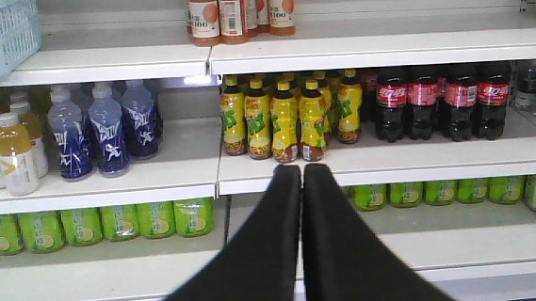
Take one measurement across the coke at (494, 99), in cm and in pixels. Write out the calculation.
Physical size ≈ 7.4 cm
Edges: (477, 98), (506, 101)
Apparent size = √((506 − 477)² + (101 − 98)²) = 29 px
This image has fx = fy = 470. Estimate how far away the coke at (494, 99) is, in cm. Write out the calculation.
Distance from the camera = focal length × physical size / apparent size = 470 × 7.4 / 29 = 119.9 cm
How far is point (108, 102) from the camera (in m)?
1.075
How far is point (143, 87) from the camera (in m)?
1.163
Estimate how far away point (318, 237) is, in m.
0.083
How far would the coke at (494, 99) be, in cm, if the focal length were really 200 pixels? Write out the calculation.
Distance from the camera = focal length × physical size / apparent size = 200 × 7.4 / 29 = 51.0 cm
